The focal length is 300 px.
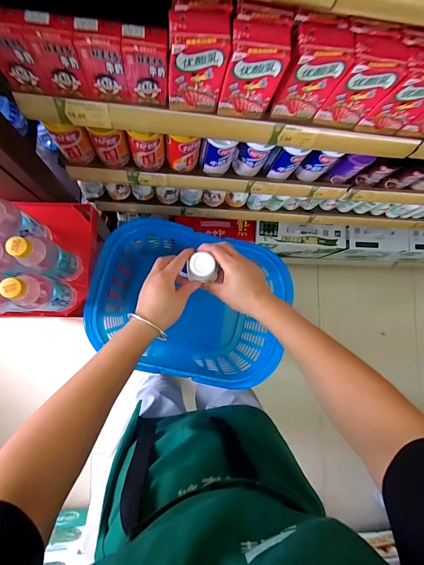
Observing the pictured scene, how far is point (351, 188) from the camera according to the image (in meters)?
0.669

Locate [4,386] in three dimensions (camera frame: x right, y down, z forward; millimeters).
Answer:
(-903, 453, 1325)

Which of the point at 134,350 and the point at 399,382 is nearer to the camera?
the point at 134,350

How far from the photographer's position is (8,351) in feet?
4.394

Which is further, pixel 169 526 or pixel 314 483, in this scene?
pixel 314 483

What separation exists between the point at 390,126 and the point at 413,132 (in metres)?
0.043

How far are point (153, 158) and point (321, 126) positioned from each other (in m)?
0.295

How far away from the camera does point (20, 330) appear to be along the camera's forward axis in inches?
54.24

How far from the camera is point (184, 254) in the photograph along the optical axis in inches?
19.27

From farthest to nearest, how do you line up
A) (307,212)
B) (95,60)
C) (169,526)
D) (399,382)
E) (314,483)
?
1. (399,382)
2. (314,483)
3. (307,212)
4. (95,60)
5. (169,526)

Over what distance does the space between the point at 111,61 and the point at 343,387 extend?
46.9cm

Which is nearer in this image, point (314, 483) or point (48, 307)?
point (48, 307)

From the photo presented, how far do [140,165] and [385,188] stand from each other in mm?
528

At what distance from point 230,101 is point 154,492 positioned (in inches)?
21.27

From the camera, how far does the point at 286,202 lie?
80.3cm

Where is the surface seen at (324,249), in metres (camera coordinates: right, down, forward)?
(0.411, -0.120, 1.111)

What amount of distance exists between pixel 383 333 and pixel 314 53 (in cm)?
145.4

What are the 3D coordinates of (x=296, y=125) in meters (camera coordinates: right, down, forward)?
(0.125, -0.231, 0.447)

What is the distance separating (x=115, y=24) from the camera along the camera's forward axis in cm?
33.5

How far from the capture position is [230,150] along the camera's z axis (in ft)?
1.785

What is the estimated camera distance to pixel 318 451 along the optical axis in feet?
3.268

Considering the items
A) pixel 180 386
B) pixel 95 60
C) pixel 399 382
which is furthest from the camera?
pixel 399 382

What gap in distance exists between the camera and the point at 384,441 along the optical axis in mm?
328
